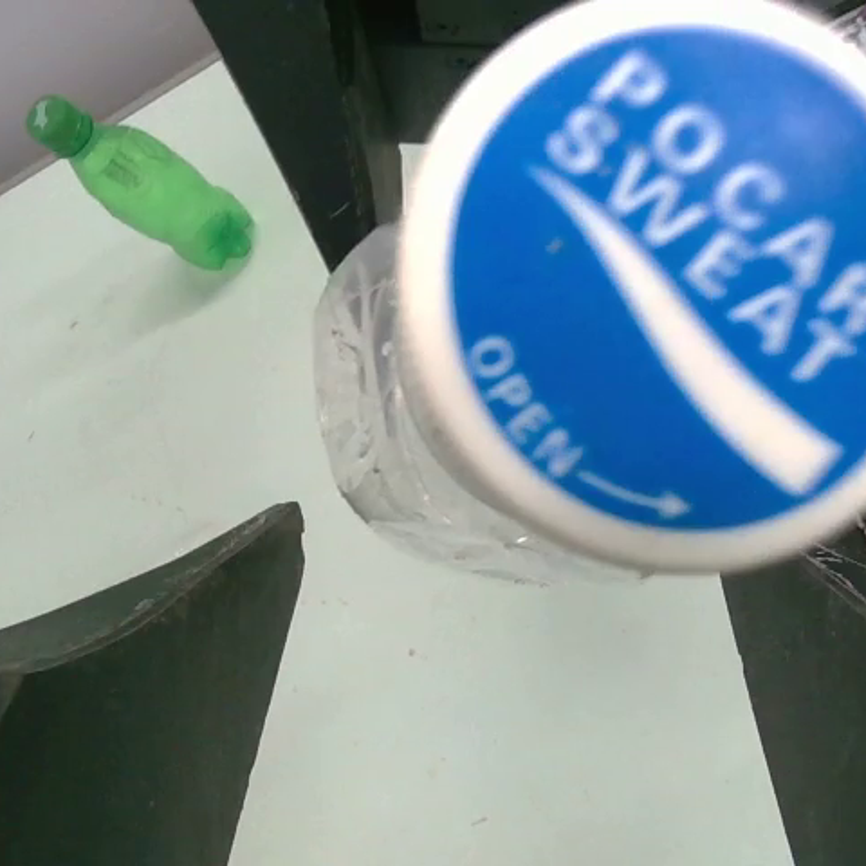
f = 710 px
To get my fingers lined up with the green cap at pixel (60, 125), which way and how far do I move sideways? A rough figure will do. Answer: Left: 26cm
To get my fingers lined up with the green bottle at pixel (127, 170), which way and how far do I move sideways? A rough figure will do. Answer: Left: 25cm
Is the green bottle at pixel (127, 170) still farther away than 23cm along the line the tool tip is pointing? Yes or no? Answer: Yes
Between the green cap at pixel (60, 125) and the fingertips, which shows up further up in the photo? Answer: The green cap at pixel (60, 125)
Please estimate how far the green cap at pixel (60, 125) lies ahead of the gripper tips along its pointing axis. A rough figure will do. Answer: 32cm
